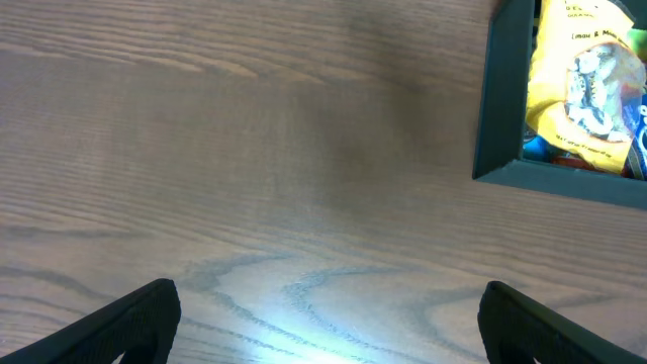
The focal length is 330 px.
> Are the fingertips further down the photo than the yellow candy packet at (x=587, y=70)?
Yes.
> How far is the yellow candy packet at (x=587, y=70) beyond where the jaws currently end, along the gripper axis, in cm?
20.5 centimeters.
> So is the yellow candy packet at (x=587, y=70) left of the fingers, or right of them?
Right.
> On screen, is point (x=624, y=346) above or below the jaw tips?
Below.
